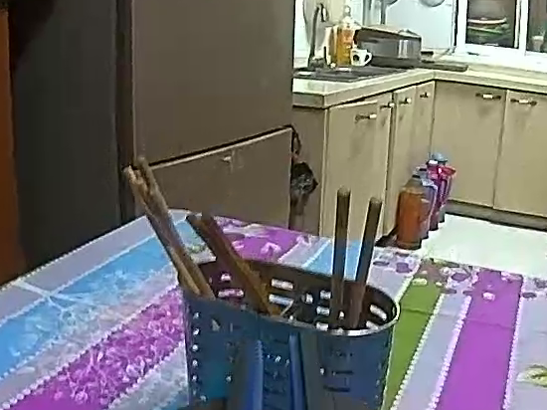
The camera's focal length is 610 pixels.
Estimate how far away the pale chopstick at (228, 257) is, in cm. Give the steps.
Real span ≈ 7.7 cm
Endpoints: (197, 213), (270, 314)
Apparent span = √((270 − 197)² + (314 − 213)²) = 125 px
Depth = focal length × real span ÷ apparent span = 610 × 7.7 ÷ 125 = 37.6 cm
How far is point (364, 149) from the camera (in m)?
2.29
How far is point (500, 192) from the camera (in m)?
3.15
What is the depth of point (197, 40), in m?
1.17
